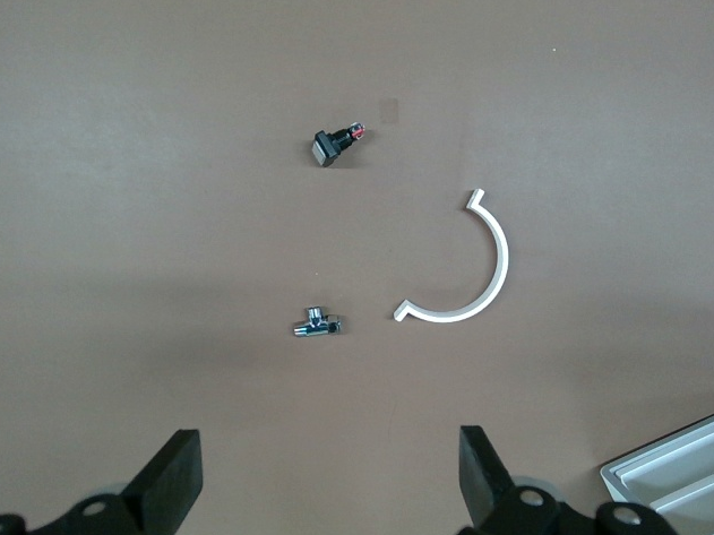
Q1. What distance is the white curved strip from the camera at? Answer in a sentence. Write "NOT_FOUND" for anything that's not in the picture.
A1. The white curved strip is at a depth of 55.4 centimetres.

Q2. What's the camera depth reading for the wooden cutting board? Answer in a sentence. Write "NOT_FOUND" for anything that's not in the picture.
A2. NOT_FOUND

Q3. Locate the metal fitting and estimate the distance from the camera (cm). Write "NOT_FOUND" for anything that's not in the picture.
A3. <318, 326>, 56.0 centimetres

